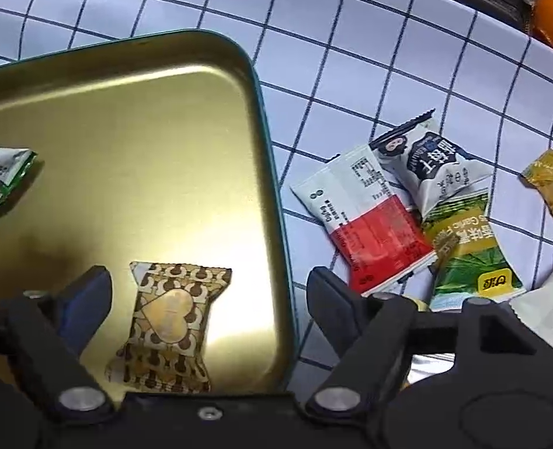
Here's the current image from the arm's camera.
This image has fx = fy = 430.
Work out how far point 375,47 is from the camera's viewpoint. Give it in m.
Roughly 0.246m.
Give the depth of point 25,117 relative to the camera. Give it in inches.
Approximately 9.6in.
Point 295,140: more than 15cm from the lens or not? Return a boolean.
True
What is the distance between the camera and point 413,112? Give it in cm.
About 25.0cm.
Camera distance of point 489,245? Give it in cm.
Maybe 20.1cm.
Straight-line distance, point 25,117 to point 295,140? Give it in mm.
It's about 176mm.
